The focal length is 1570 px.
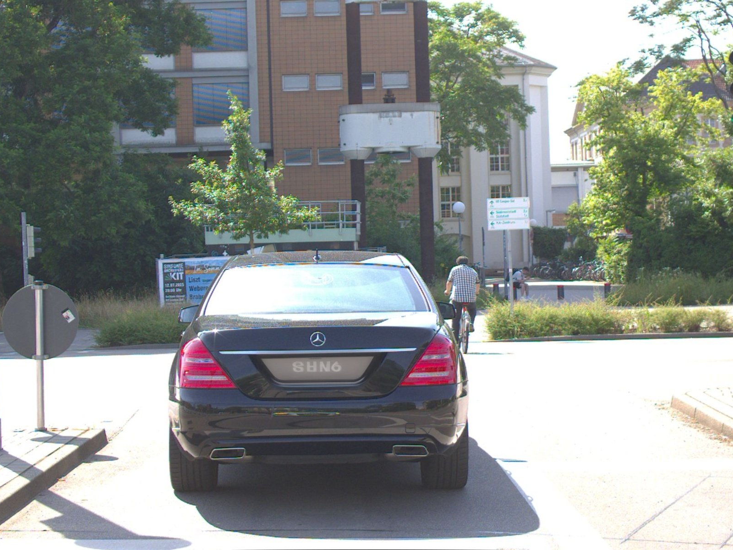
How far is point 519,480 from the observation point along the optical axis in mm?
10530

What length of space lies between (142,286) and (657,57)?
2487 cm

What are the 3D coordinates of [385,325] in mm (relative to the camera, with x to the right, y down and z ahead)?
(109, 282, 8897)

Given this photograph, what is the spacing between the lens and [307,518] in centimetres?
904

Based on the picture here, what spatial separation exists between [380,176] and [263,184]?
86.3 ft

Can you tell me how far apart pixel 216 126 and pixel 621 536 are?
69520 mm

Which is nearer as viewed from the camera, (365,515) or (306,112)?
(365,515)

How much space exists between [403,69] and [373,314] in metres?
68.4

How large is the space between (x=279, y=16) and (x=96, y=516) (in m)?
69.0

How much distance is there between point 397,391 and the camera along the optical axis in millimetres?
8692

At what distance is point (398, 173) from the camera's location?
64.2m

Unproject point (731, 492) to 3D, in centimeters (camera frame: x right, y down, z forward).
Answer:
(233, 138, 1003)

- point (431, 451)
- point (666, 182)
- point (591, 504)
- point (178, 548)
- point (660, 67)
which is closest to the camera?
point (178, 548)

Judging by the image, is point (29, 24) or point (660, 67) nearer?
point (29, 24)

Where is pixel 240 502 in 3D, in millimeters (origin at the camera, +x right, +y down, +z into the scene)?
(-771, 1384, 9635)

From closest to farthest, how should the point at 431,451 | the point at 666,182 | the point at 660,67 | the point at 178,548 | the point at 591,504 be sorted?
1. the point at 178,548
2. the point at 431,451
3. the point at 591,504
4. the point at 660,67
5. the point at 666,182

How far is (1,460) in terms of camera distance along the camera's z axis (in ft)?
35.2

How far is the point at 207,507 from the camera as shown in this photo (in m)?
9.42

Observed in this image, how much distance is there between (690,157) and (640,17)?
1001 cm

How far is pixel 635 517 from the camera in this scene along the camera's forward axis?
8981 millimetres

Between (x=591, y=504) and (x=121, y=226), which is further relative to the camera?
(x=121, y=226)

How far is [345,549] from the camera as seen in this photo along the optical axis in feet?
26.3

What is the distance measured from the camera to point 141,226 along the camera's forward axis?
171 ft
